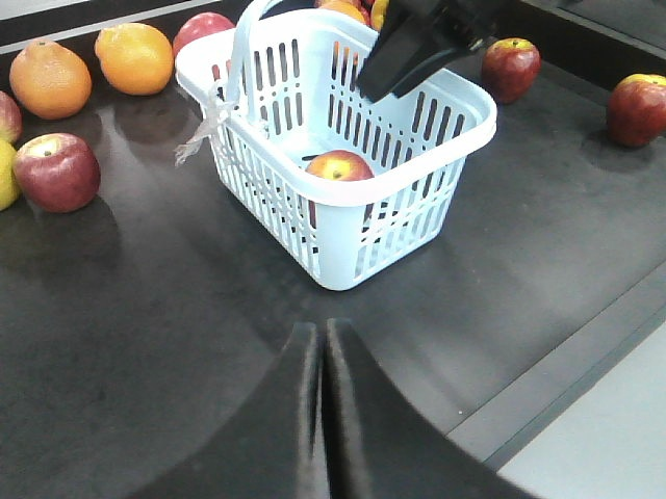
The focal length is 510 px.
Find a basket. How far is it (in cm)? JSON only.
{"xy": [287, 104], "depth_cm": 62.5}
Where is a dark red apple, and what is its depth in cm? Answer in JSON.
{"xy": [206, 23], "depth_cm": 67.2}
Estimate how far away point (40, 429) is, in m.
0.384
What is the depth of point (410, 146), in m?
0.524
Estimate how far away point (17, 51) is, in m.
0.654
